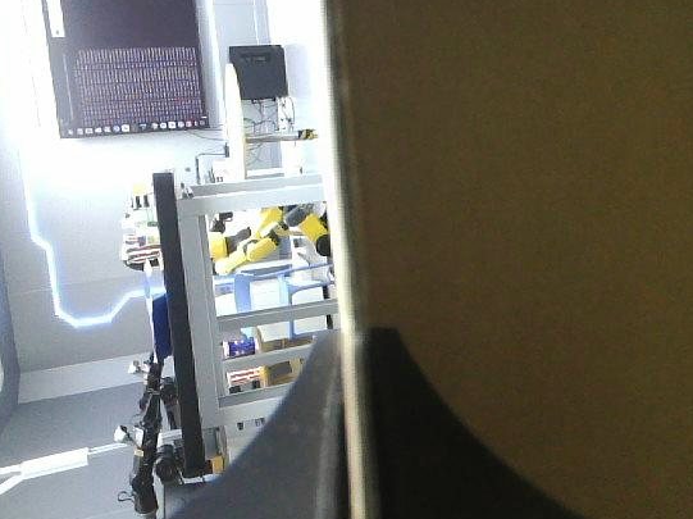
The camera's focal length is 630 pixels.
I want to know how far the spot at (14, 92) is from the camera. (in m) 4.45 metres
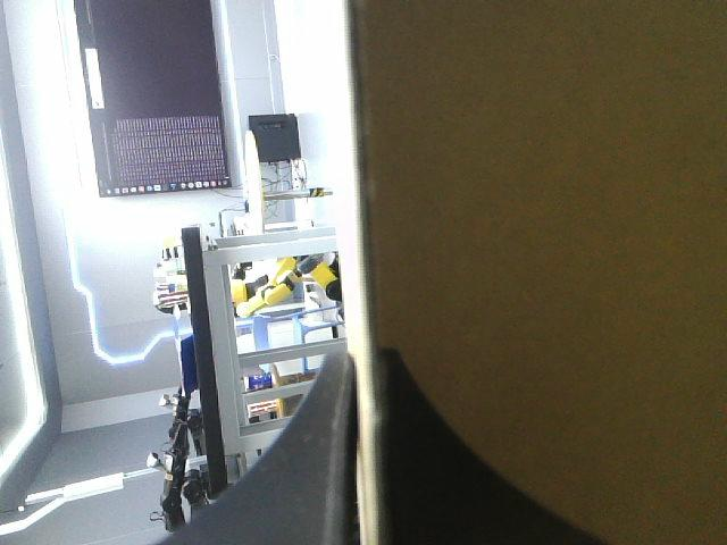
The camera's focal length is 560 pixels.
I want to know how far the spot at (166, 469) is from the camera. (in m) 1.96 metres
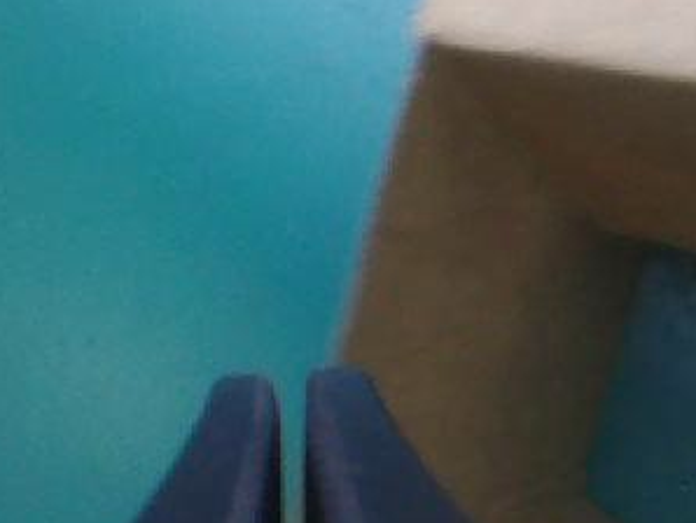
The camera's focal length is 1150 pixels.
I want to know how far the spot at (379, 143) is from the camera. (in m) 0.41 metres
